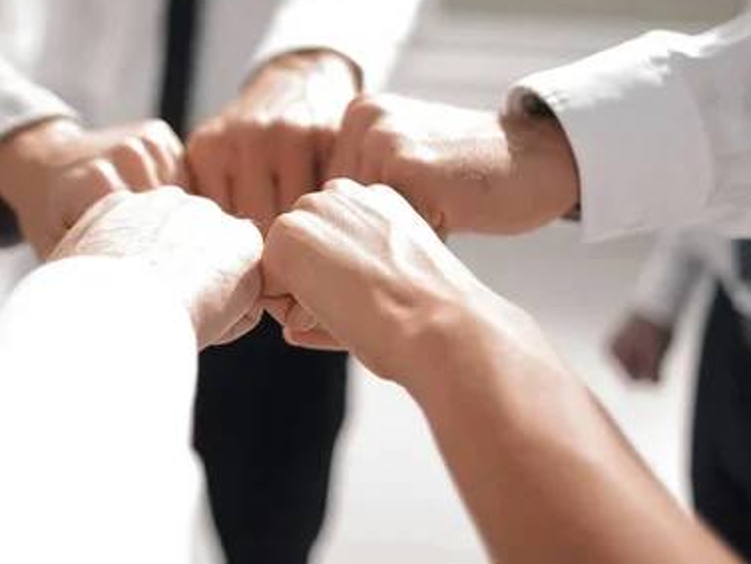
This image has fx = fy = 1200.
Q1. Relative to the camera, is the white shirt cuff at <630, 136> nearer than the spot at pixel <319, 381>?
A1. Yes.

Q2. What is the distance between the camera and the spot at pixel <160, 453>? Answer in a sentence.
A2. I'd say 50.0 centimeters.

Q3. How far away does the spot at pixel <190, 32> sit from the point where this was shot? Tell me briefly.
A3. 89.2 centimeters from the camera.

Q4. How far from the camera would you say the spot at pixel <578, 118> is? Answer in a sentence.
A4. That's 68.7 centimeters.

